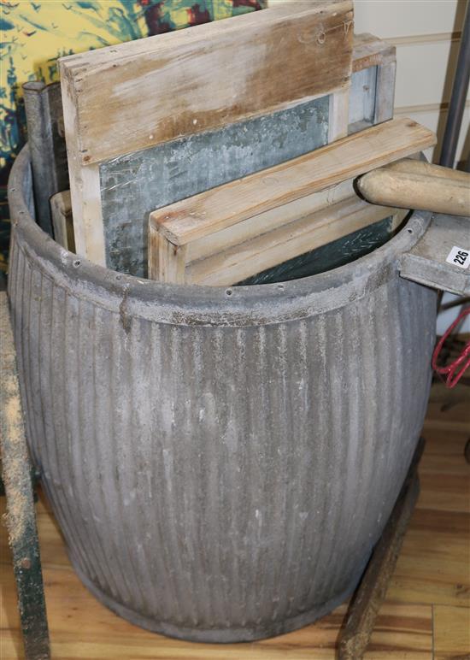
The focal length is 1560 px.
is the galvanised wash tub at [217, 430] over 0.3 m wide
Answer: yes
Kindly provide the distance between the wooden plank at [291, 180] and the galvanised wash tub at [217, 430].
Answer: Best guess: 0.30 m.
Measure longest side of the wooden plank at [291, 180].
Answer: Best guess, 0.32 m.
